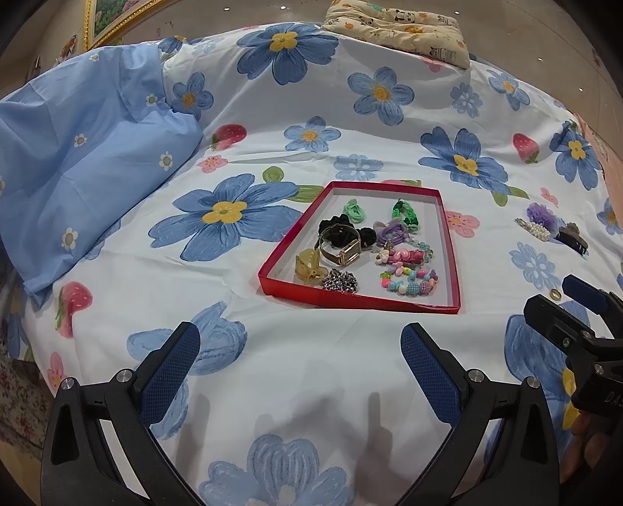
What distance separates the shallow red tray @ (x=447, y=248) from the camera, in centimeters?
26.4 cm
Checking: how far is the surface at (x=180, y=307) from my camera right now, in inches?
9.6 in
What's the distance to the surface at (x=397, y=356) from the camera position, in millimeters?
157 mm
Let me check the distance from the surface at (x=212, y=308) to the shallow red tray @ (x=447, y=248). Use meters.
0.283 m
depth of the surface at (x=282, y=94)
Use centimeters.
53.8 cm
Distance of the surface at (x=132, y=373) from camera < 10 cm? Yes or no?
yes
